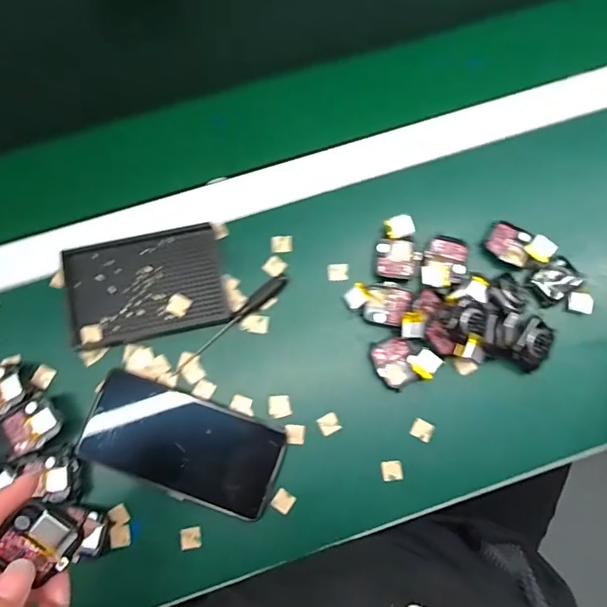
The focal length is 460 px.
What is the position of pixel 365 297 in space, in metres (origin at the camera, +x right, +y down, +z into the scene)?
(0.056, -0.006, 0.414)

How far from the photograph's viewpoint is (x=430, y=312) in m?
0.409

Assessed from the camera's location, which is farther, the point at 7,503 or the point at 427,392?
the point at 427,392

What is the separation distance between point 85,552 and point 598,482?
0.717 m

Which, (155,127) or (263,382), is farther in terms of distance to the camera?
(155,127)

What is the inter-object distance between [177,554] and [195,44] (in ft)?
3.030

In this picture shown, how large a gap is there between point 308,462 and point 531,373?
8.41 inches

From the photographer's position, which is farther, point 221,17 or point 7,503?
point 221,17

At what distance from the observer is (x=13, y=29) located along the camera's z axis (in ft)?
1.867

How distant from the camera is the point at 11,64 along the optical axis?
1.880 ft

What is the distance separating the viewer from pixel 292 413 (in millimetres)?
404

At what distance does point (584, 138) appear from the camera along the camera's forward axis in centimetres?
48.2

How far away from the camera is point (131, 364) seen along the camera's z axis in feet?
1.336

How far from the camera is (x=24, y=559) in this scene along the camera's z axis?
23.8 cm

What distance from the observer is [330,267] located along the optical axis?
0.427 metres

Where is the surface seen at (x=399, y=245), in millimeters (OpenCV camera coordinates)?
(88, -53, 427)

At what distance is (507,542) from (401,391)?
0.209 meters

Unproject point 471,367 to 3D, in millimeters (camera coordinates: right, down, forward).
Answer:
(149, 57, 412)

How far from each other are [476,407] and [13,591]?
35.0cm

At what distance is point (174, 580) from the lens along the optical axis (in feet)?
1.238

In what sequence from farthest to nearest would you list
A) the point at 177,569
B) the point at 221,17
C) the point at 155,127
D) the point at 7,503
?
1. the point at 221,17
2. the point at 155,127
3. the point at 177,569
4. the point at 7,503

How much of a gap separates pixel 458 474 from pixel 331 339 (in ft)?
0.519

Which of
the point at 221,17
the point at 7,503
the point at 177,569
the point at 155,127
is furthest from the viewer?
the point at 221,17
